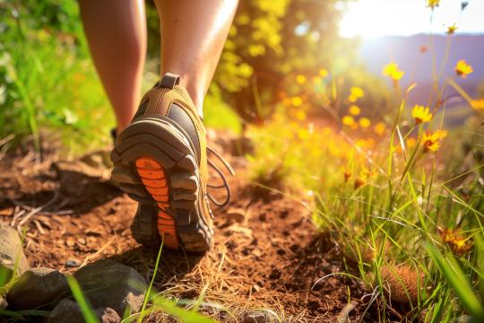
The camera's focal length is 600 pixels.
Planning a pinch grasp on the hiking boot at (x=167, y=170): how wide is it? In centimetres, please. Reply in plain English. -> My estimate is 11.1 centimeters.
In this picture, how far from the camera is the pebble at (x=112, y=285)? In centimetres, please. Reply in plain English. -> The camera is 58.8 centimeters from the pebble at (x=112, y=285).
